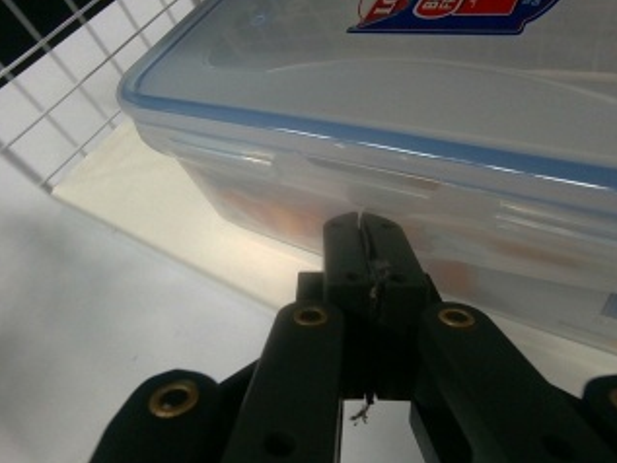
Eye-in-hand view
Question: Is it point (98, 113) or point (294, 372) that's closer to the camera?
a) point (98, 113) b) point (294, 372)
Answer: b

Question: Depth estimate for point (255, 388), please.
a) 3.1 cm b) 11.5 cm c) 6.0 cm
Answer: c

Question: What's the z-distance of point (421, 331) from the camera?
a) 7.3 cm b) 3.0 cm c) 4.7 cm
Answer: a

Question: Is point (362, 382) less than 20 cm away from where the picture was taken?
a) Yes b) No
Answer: a

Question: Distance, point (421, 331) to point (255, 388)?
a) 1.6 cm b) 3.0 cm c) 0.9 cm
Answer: b

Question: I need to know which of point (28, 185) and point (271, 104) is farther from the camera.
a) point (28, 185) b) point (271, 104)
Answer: a

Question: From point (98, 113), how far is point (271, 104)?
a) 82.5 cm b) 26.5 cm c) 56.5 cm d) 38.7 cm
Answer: b

